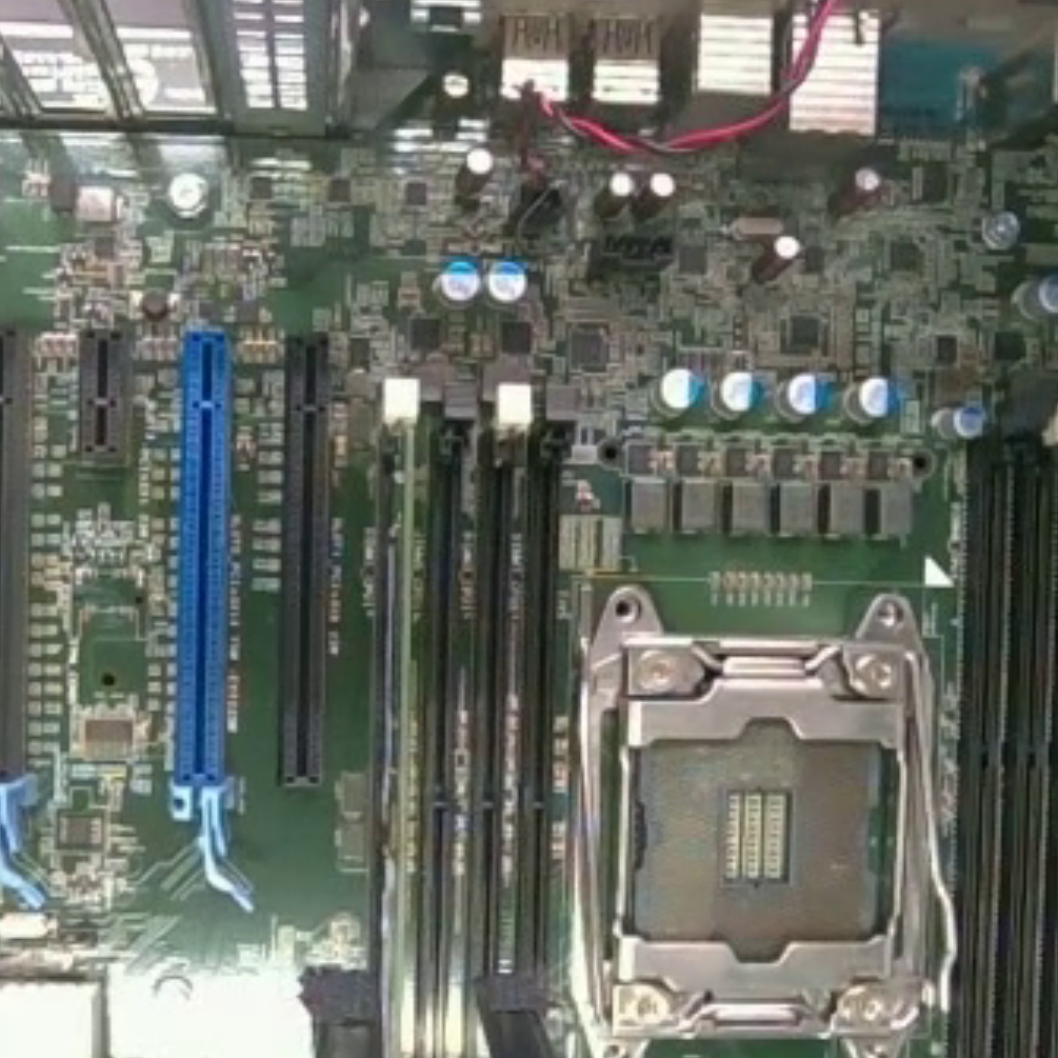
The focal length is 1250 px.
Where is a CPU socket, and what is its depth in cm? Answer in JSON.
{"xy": [759, 879], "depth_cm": 26.3}
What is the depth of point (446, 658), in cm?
26.0
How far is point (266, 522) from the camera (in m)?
0.259
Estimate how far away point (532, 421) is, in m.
0.249
